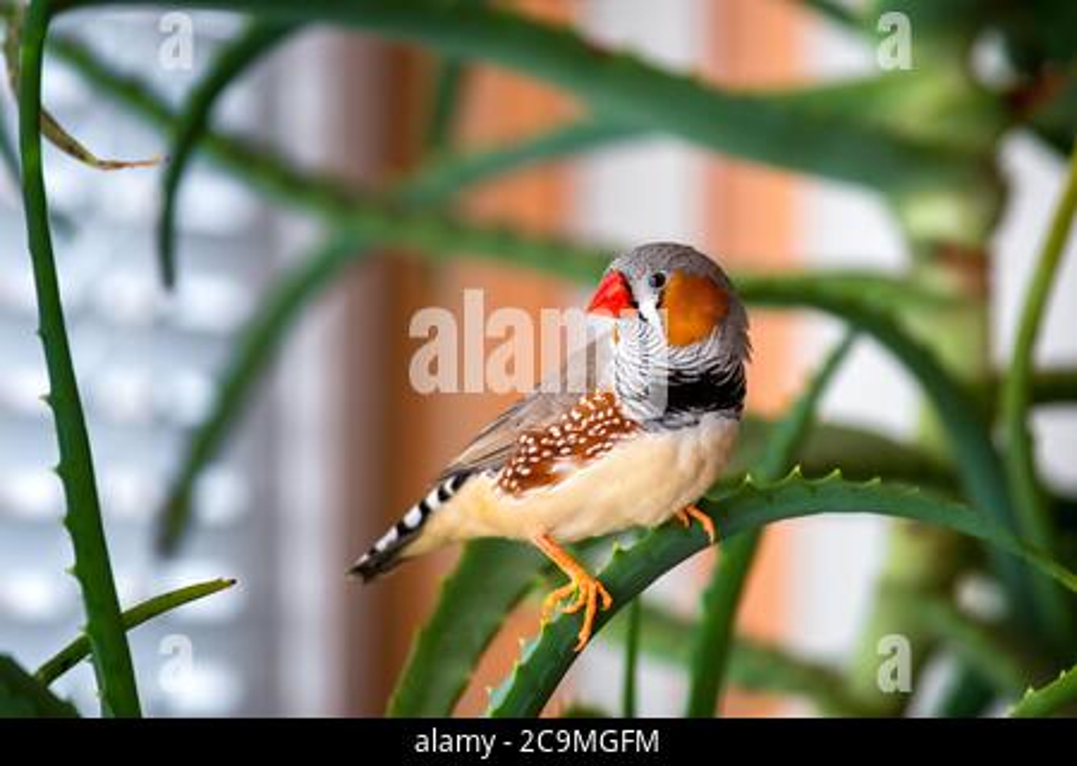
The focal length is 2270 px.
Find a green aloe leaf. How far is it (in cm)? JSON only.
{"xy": [747, 544], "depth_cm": 60.1}
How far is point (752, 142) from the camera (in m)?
0.768
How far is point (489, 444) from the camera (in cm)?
53.0
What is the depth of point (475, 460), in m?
0.532
